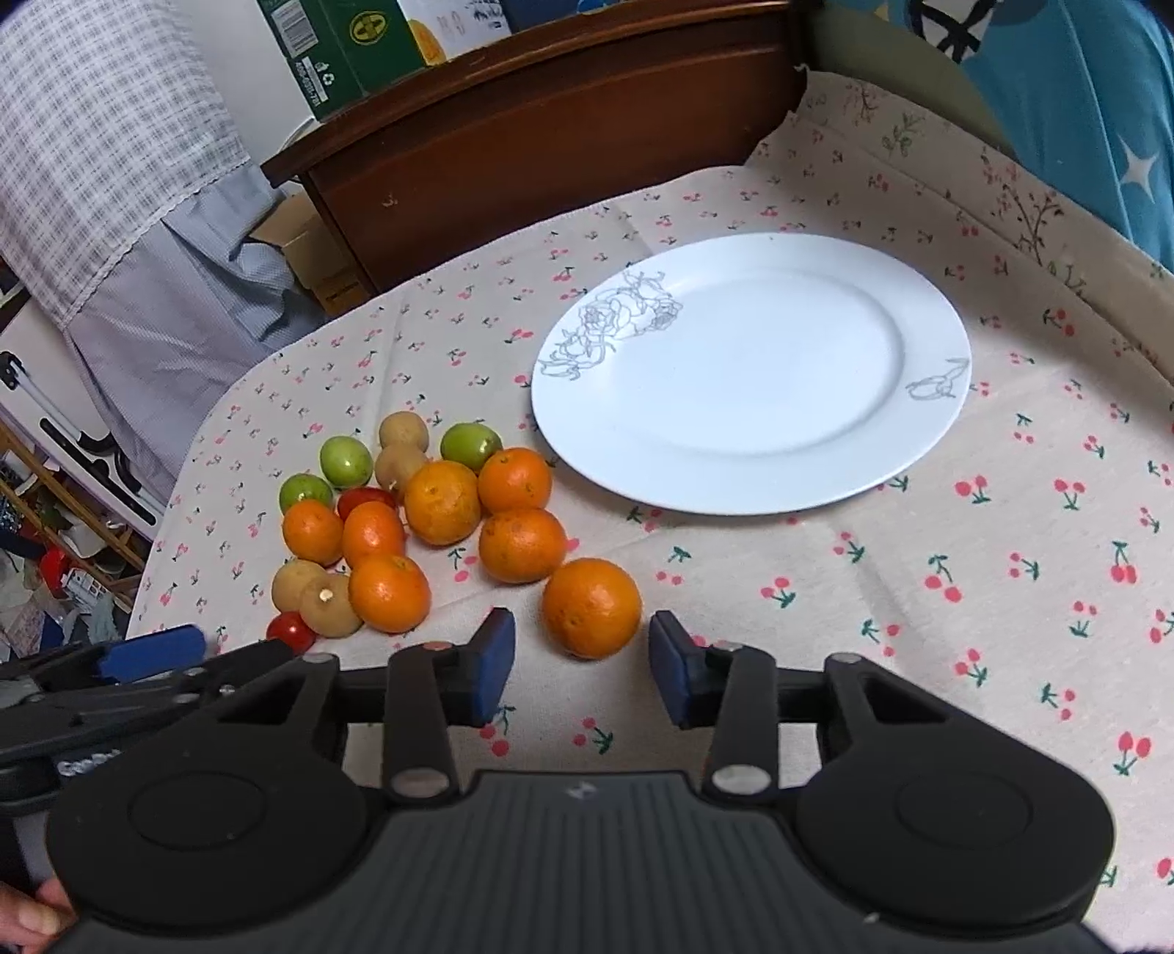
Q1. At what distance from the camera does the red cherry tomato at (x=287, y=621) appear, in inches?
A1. 8.2 inches

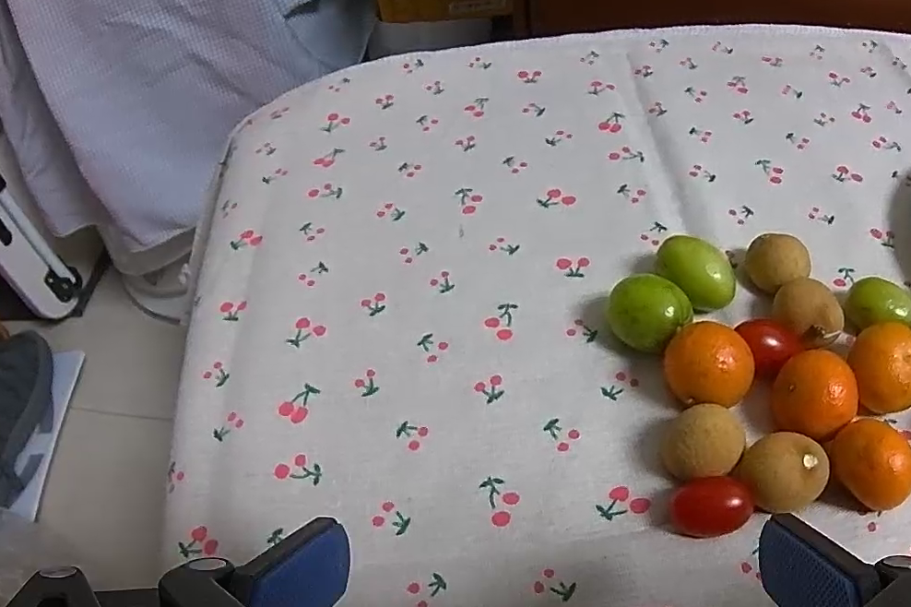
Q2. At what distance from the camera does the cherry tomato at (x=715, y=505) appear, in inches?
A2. 8.3 inches

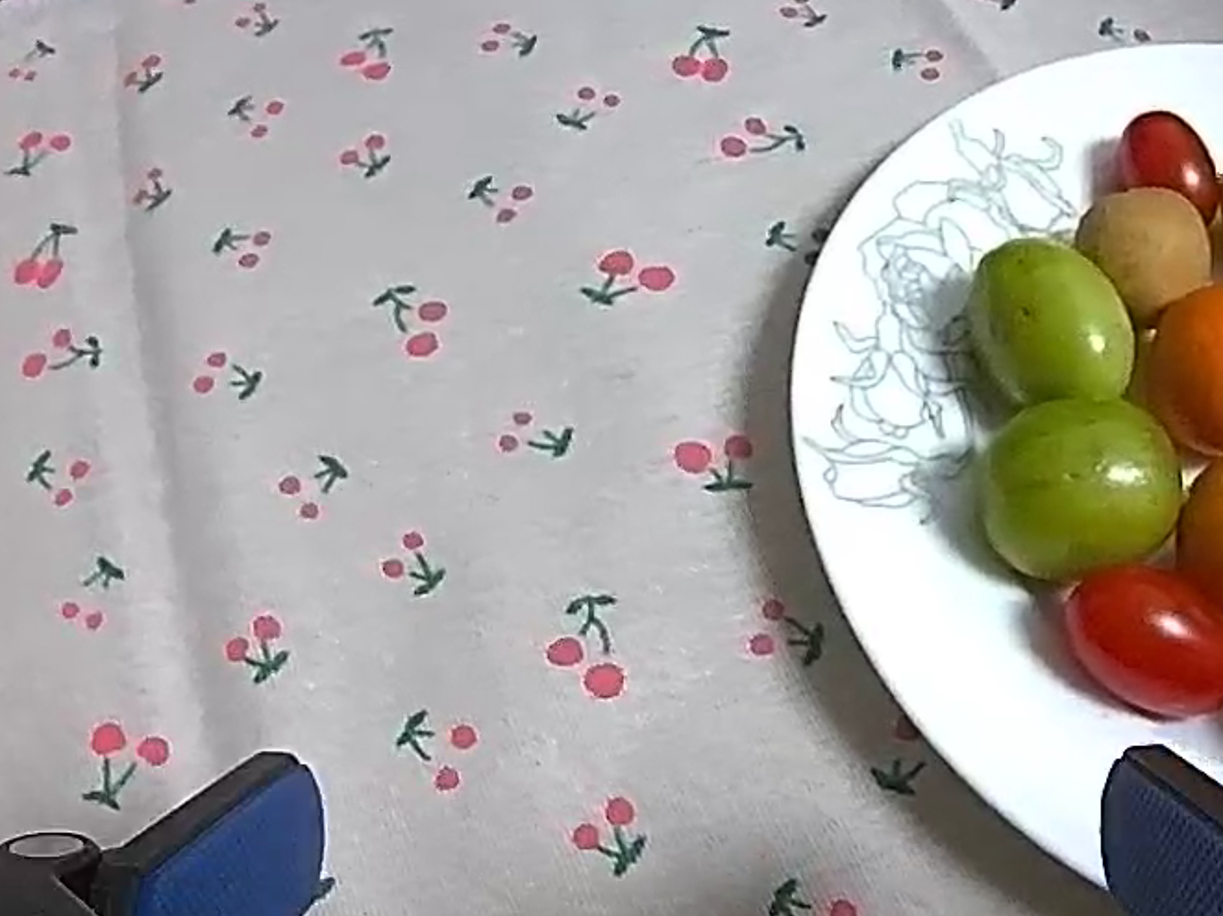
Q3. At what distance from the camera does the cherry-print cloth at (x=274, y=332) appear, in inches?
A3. 10.3 inches

